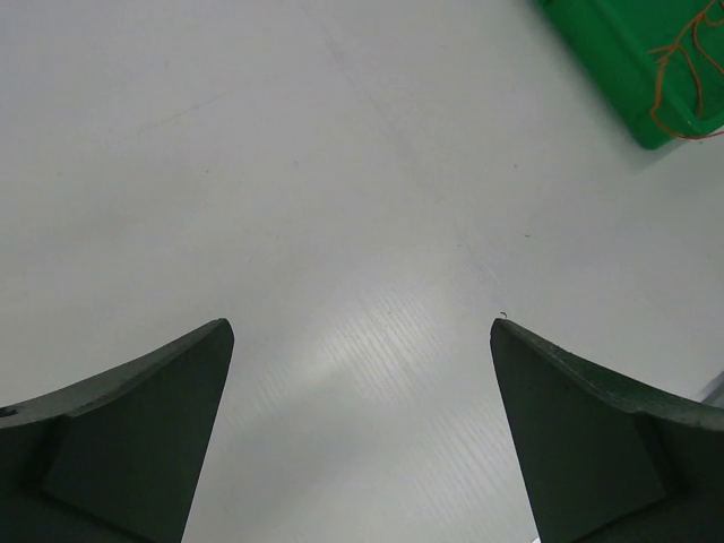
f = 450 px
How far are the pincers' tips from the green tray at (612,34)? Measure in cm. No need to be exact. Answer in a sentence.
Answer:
The straight-line distance between the gripper tips and the green tray at (612,34) is 42 centimeters.
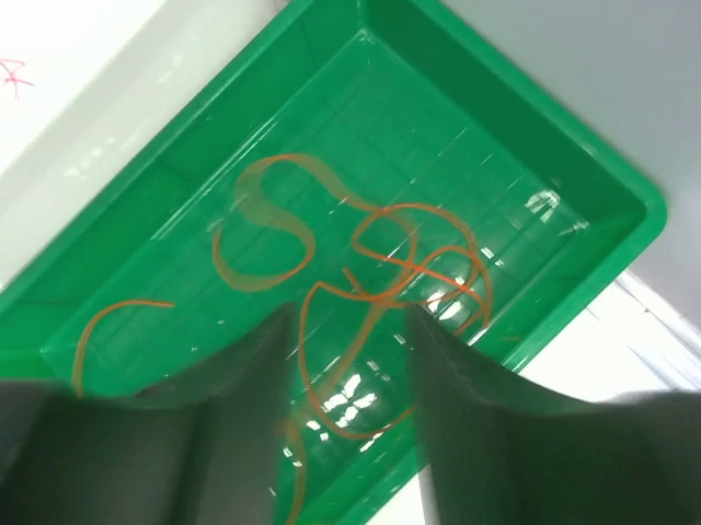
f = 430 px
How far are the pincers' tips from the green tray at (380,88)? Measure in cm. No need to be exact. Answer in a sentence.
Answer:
The straight-line distance between the gripper tips and the green tray at (380,88) is 26 centimeters.
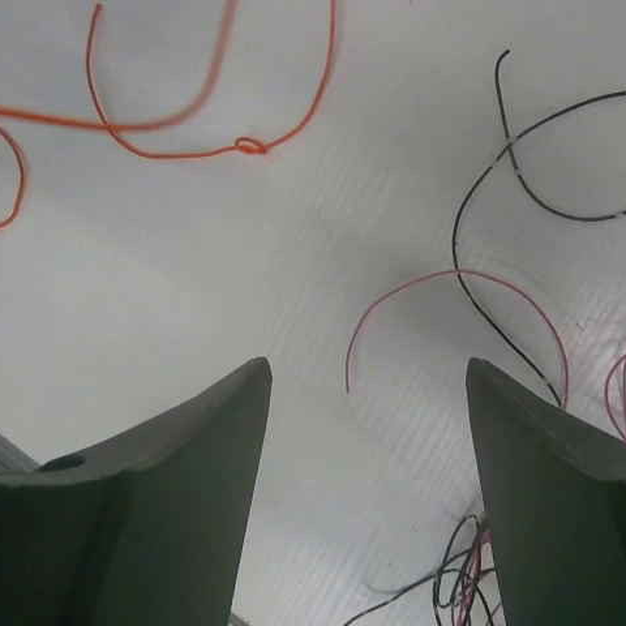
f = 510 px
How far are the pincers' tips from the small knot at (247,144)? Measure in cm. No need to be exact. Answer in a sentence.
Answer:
The straight-line distance between the gripper tips and the small knot at (247,144) is 15 centimeters.
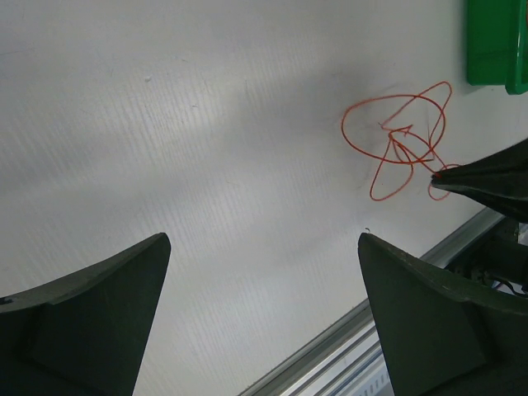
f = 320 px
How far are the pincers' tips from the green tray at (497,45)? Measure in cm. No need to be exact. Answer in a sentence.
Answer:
The straight-line distance between the gripper tips and the green tray at (497,45) is 40 centimeters.
